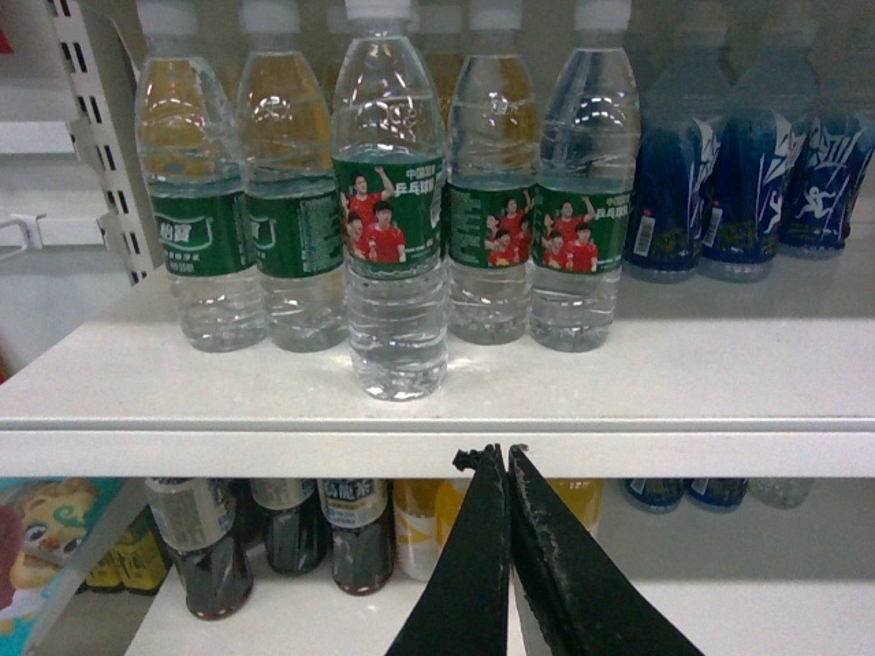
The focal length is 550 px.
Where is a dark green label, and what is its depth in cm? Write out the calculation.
Location: (201, 231)
Opposite edges: (161, 238), (248, 230)
Size in pixels = √((248 - 161)² + (238 - 230)²) = 87 px
True size ≈ 5.6 cm
Depth = focal length × true size / size in pixels = 550 × 5.6 / 87 = 35.4 cm
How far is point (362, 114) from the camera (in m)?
0.269
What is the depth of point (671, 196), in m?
0.481
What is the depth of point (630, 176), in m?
0.349
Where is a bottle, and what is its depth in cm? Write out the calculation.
Location: (186, 135)
Opposite edges: (146, 182), (239, 166)
Size in pixels = √((239 - 146)² + (182 - 166)²) = 94 px
True size ≈ 5.9 cm
Depth = focal length × true size / size in pixels = 550 × 5.9 / 94 = 34.5 cm
